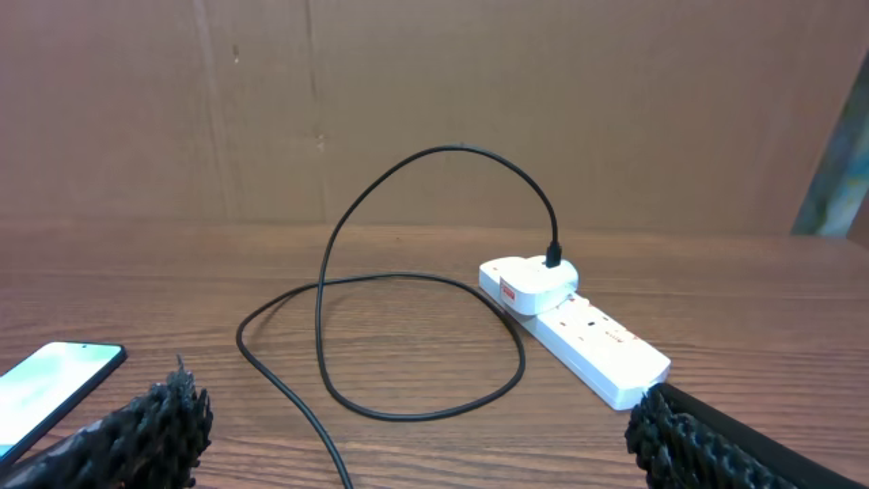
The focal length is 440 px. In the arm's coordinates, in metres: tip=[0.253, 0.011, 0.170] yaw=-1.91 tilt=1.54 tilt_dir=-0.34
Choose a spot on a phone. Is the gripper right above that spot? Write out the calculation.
Phone: pixel (46, 385)
Where the gripper would land: below the picture
Error right in the picture ~ -0.295 m
Error up in the picture ~ 0.180 m
Picture right, in the arm's axes = (cos(yaw), sin(yaw)) = (cos(-1.91), sin(-1.91)) = (-0.333, -0.943)
Picture up, in the arm's axes = (-sin(yaw), cos(yaw)) = (0.943, -0.333)
Move = error right * picture right + error up * picture up = -0.295 * (-0.333, -0.943) + 0.180 * (0.943, -0.333) = (0.268, 0.218) m
Target = tip + move = (0.253, 0.011) + (0.268, 0.218) = (0.521, 0.229) m
Length of the move = sqrt(0.268**2 + 0.218**2) = 0.345 m
Lined up (within 0.02 m)? 0.345 >= 0.02, so no
